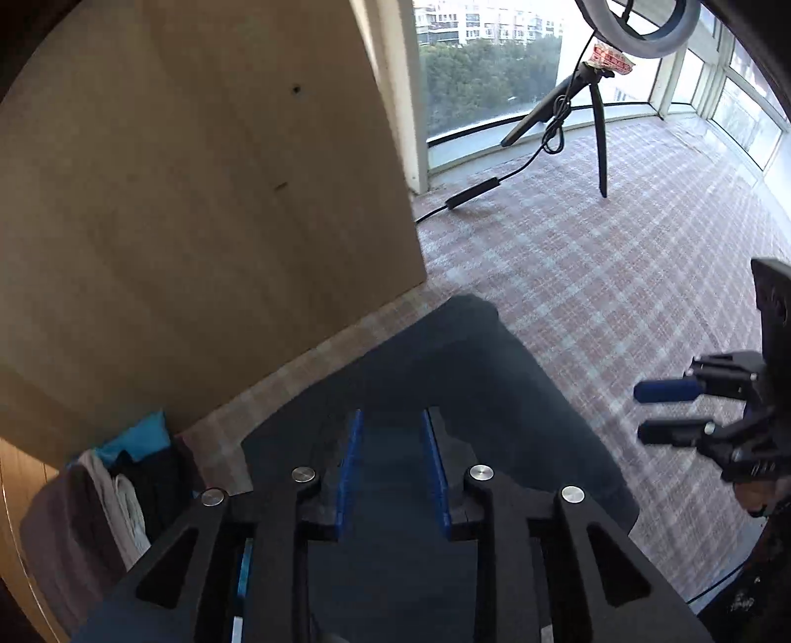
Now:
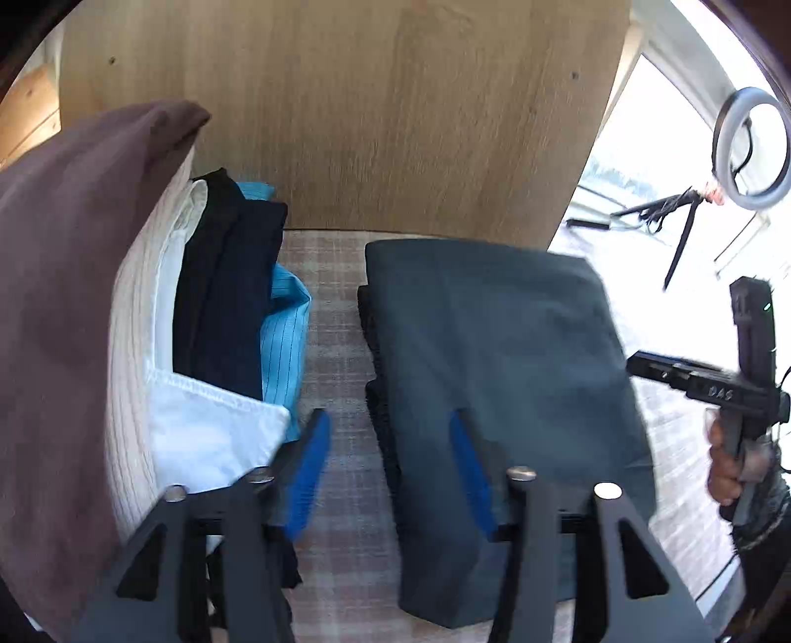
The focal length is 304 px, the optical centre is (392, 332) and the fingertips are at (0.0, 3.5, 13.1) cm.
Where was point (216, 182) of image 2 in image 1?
[127, 466]
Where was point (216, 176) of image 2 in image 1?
[124, 461]
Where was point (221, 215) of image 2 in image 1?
[144, 489]
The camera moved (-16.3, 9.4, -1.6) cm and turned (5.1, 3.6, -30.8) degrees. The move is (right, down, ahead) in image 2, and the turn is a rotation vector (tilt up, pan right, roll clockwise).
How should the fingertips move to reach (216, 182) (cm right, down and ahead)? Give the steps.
Same point in image 1: (127, 466)
Lens distortion: too large to triangulate
Depth by eye ~ 18.3 cm
Right of the camera ~ -13.4 cm
Down from the camera ~ -11.4 cm
Offset = (right, down, depth) - fingertips = (-13.4, -11.4, 18.3) - (0.0, 3.5, 13.1) = (-13.4, -14.9, 5.2) cm
Between the fingers? no
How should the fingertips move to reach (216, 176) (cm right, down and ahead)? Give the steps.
Same point in image 1: (124, 461)
Lens distortion: too large to triangulate
Depth by eye ~ 18.7 cm
Right of the camera ~ -13.9 cm
Down from the camera ~ -12.3 cm
Offset = (right, down, depth) - fingertips = (-13.9, -12.3, 18.7) - (0.0, 3.5, 13.1) = (-13.9, -15.8, 5.6) cm
Between the fingers? no
